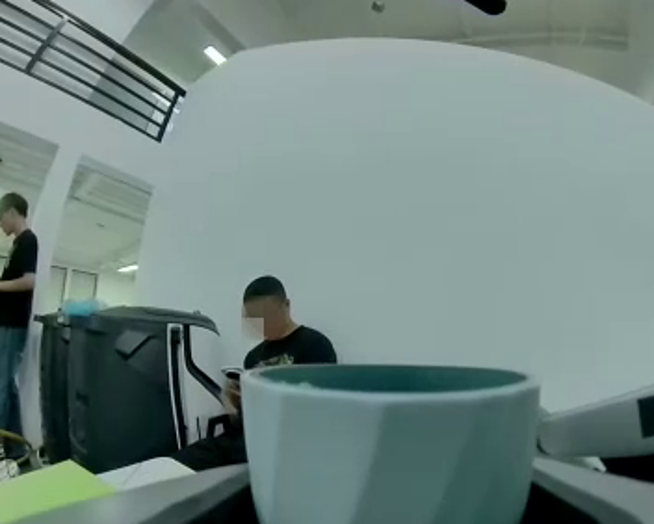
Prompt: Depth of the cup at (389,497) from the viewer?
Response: Approximately 0.06 m.

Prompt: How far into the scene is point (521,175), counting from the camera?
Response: Approximately 1.01 m.

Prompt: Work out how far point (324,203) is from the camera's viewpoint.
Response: Approximately 1.47 m.

